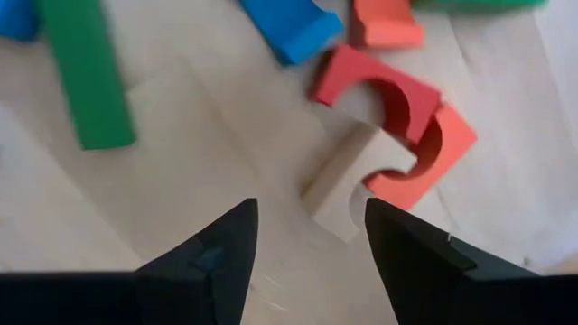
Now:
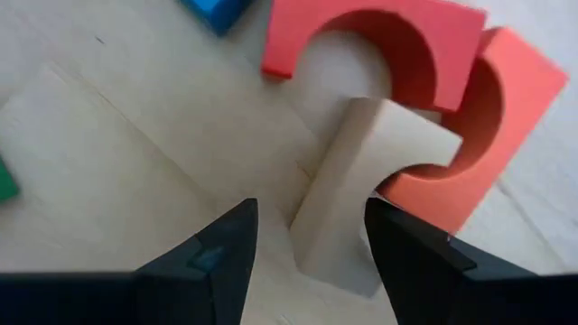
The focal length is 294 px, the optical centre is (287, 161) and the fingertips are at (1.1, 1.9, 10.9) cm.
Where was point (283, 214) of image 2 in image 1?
[297, 188]
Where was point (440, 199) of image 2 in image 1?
[400, 192]
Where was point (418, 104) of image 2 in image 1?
[396, 133]
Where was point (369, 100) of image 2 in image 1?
[369, 126]
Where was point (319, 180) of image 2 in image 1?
[328, 169]
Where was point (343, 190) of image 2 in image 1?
[343, 179]
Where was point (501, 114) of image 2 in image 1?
[440, 149]
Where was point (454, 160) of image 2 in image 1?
[411, 170]
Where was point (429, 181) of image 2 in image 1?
[394, 181]
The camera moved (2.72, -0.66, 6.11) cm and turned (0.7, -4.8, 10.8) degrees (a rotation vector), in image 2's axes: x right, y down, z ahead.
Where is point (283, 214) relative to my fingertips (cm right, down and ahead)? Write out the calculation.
In image 1: (297, 188)
Lens distortion: small
Without the rotation = (297, 188) rotated by (-0.7, 4.8, -10.8) degrees = (327, 187)
Parallax in x = 327 − 283 = 44 px
Pixels from centre = 327 − 287 = 40 px
Depth = (focal length × move right − pixels from centre × move ahead) ÷ parallax = (294 × 2.72 − 40 × 6.11) ÷ 44 = (799.68 − 244.4) ÷ 44 = 555.28 ÷ 44 = 12.6 cm
Right of the camera = (x − centre x) × depth ÷ focal length = (283 − 287) × 12.6 ÷ 294 = -0.2 cm
Down from the camera = (y − centre y) × depth ÷ focal length = (214 − 161) × 12.6 ÷ 294 = 2.3 cm
Offset = (right, down, depth) − fingertips = (-0.2, 2.3, 12.6) − (1.1, 1.9, 10.9) = (-1.3, 0.4, 1.7) cm
Between the fingers? maybe
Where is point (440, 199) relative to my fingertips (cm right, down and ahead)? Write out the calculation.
In image 1: (400, 192)
Lens distortion: small
Without the rotation = (400, 192) rotated by (-0.7, 4.8, -10.8) degrees = (434, 172)
Parallax in y = 172 − 199 = -27 px
Pixels from centre = 172 − 161 = 11 px
Depth = (focal length × move down − pixels from centre × move ahead) ÷ parallax = (294 × (-0.66) − 11 × 6.11) ÷ (-27) = (-194.04 − 67.21) ÷ (-27) = -261.25 ÷ (-27) = 9.7 cm
Right of the camera = (x − centre x) × depth ÷ focal length = (440 − 287) × 9.7 ÷ 294 = 5.0 cm
Down from the camera = (y − centre y) × depth ÷ focal length = (199 − 161) × 9.7 ÷ 294 = 1.3 cm
Offset = (right, down, depth) − fingertips = (5.0, 1.3, 9.7) − (1.1, 1.9, 10.9) = (3.9, -0.6, -1.2) cm
Between the fingers? maybe
